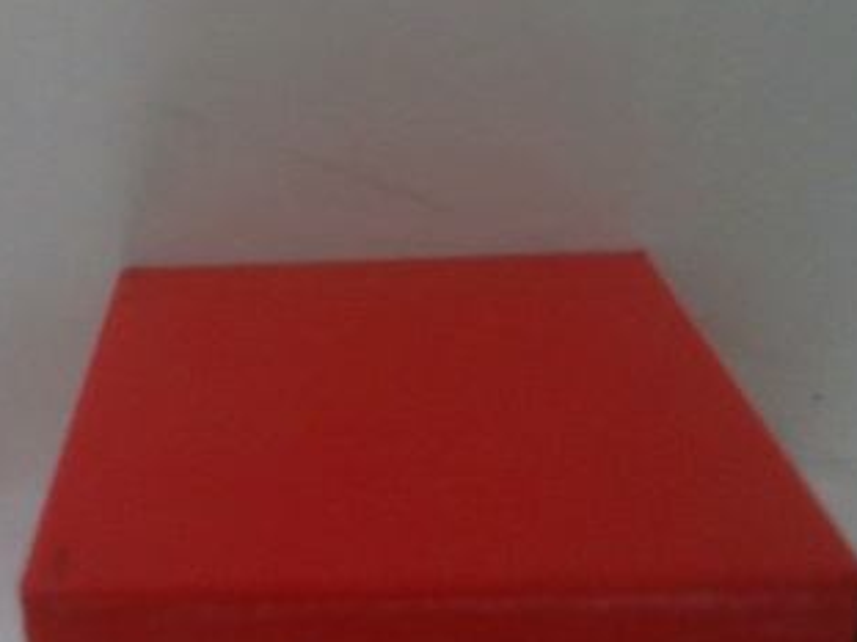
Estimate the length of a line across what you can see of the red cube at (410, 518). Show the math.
Actual span ≈ 5.2 cm
Opposite edges: (42, 518), (825, 518)
Span in pixels = 825 - 42 = 783 px
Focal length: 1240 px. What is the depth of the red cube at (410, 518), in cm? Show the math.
Depth = focal length * actual span / span in pixels = 1240 * 5.2 / 783 = 8.2 cm
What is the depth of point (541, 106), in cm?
11.3
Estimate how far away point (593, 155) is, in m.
0.12
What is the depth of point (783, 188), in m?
0.12
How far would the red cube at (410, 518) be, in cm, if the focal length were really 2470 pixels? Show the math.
Depth = focal length * actual span / span in pixels = 2470 * 5.2 / 783 = 16.4 cm
